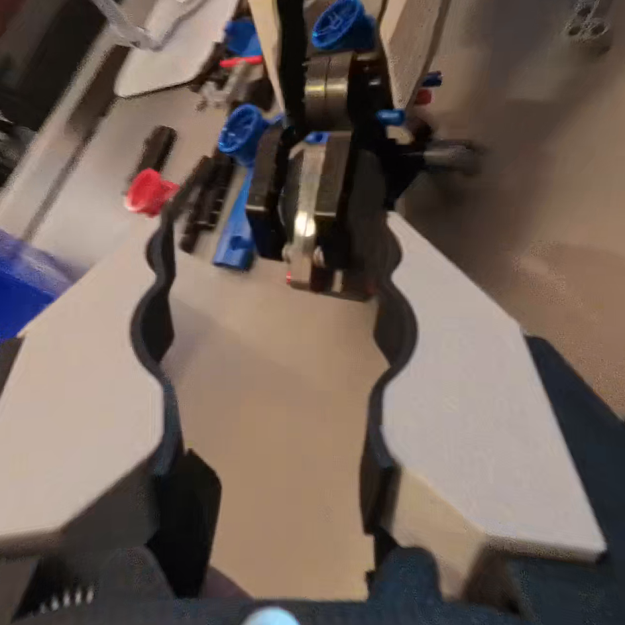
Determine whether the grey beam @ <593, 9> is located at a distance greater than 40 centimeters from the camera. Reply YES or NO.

NO

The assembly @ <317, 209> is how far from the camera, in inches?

6.1 inches

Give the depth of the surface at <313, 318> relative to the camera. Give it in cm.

23.1 centimeters

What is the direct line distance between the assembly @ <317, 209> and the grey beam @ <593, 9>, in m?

0.129 meters

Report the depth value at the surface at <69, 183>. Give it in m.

0.484 meters

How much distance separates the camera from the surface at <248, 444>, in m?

0.228 meters

